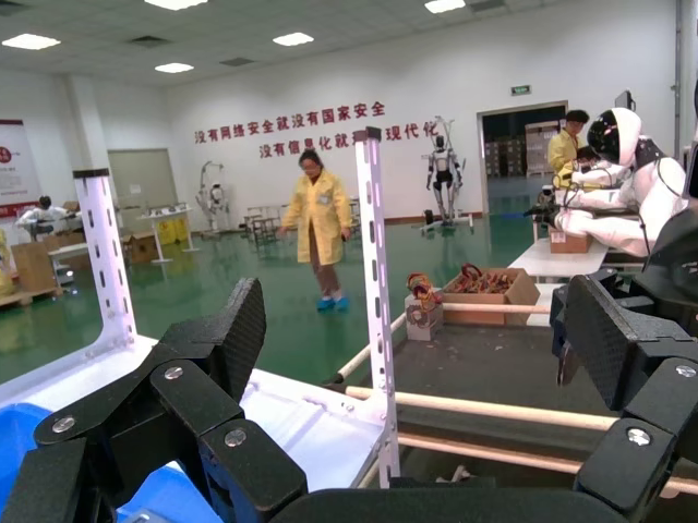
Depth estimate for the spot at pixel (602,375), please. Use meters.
0.129 meters
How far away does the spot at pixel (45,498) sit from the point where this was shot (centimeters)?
7.9 centimeters
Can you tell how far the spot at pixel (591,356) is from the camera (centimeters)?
13.8 centimeters
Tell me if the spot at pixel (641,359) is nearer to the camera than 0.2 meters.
yep
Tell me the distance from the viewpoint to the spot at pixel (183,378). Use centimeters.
10.6 centimeters
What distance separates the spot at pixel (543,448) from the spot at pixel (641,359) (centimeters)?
110.5 centimeters
